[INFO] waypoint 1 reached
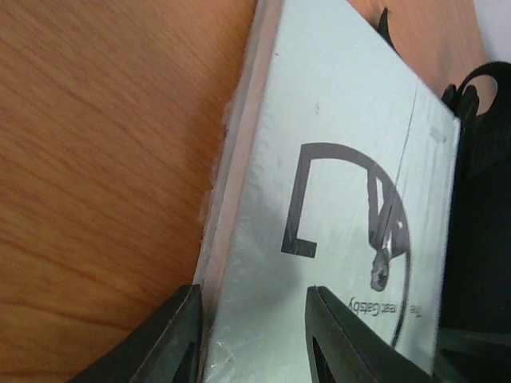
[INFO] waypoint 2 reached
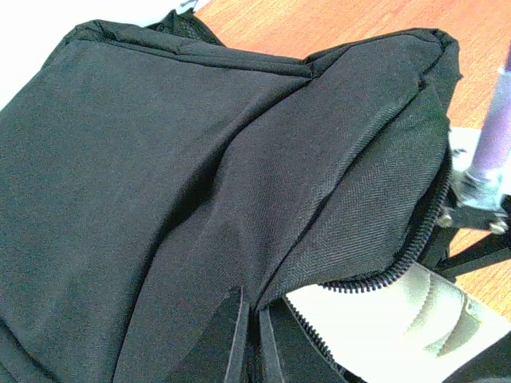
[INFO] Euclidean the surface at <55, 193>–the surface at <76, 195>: 1.0 in
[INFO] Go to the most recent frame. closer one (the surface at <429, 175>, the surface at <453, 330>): the surface at <429, 175>
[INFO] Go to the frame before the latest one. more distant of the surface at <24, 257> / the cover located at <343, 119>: the cover located at <343, 119>
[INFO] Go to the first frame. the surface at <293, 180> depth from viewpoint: 4.0 in
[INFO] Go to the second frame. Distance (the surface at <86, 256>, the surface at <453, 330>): 10.8 in
